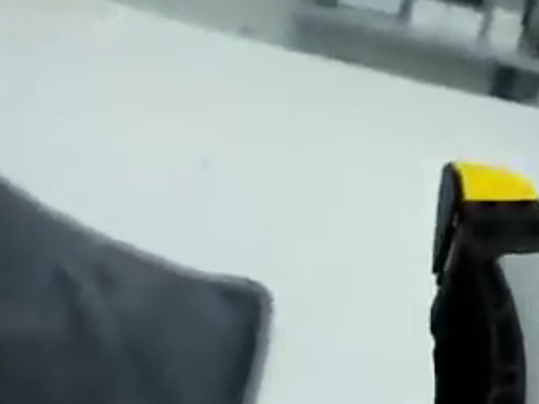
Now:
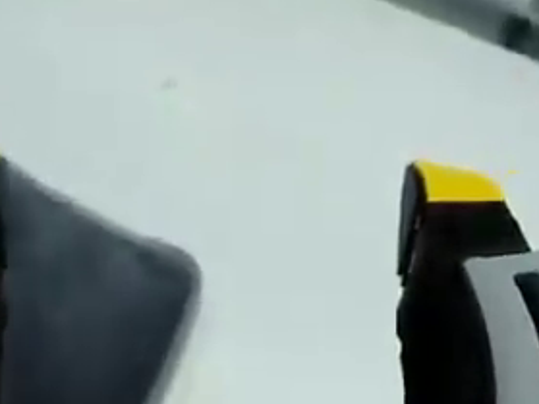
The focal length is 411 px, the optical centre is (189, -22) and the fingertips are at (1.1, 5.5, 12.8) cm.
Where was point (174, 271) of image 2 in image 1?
[247, 304]
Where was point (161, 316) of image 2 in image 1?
[238, 343]
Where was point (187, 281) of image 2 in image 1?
[258, 311]
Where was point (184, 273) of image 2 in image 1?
[255, 304]
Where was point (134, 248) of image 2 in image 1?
[207, 286]
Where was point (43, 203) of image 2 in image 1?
[121, 258]
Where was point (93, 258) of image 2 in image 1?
[176, 298]
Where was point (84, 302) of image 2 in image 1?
[171, 336]
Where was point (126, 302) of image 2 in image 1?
[206, 333]
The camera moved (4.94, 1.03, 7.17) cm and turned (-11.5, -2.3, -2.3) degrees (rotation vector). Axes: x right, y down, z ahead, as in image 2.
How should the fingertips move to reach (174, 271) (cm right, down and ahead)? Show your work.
Match in image 1: (247, 304)
Lens distortion: too large to triangulate
Depth by eye ≈ 19.6 cm
Right of the camera ≈ -0.9 cm
Down from the camera ≈ 17.2 cm
From the fingertips = (right, down, depth) − fingertips = (-0.9, 17.2, 19.6) − (1.1, 5.5, 12.8) = (-2.0, 11.7, 6.8) cm
Would the fingertips close on that exact spot? no
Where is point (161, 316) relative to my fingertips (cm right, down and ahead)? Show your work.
Match in image 1: (238, 343)
Lens distortion: too large to triangulate
Depth by eye ≈ 16.7 cm
Right of the camera ≈ -1.5 cm
Down from the camera ≈ 18.4 cm
From the fingertips = (right, down, depth) − fingertips = (-1.5, 18.4, 16.7) − (1.1, 5.5, 12.8) = (-2.6, 12.9, 3.9) cm
Would the fingertips close on that exact spot? no
